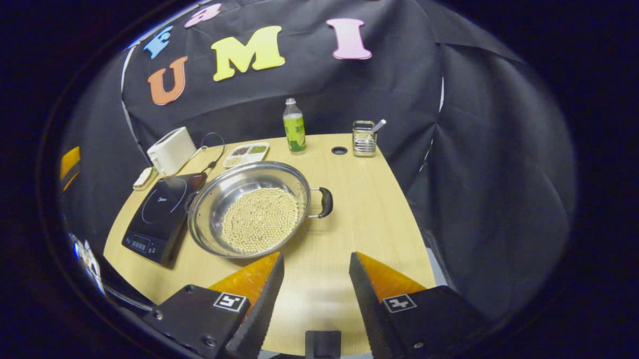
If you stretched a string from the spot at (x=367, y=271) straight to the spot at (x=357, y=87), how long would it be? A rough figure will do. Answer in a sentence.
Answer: That's roughly 78 cm.
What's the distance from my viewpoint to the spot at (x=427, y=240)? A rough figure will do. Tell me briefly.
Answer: Depth: 86 cm.
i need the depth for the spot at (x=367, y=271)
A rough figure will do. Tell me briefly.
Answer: About 10 cm from the camera.
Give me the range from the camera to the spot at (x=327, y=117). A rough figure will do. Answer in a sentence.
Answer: Its depth is about 76 cm.
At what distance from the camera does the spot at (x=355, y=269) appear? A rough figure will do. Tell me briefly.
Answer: 13 cm.
